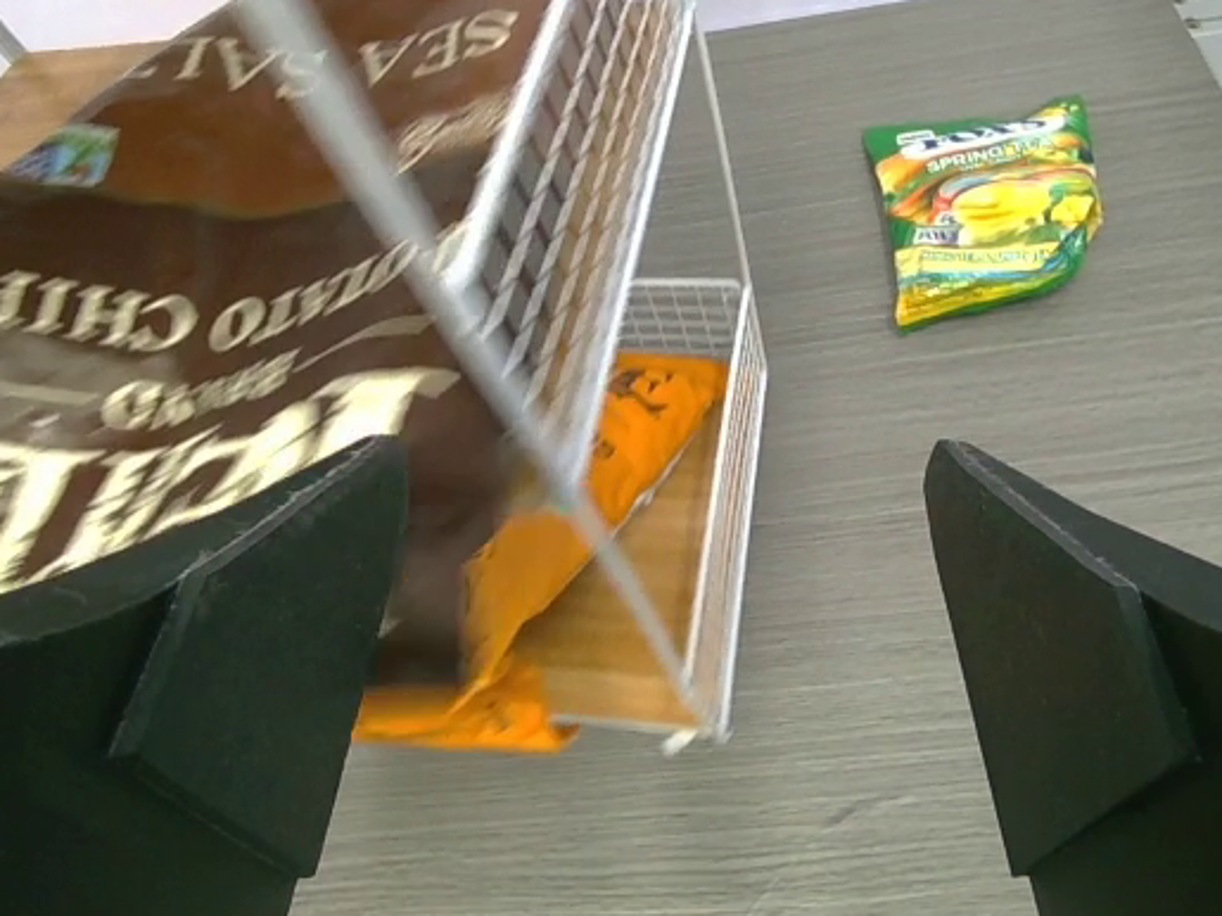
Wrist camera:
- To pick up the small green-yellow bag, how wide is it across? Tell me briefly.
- Somewhere near 11.6 centimetres.
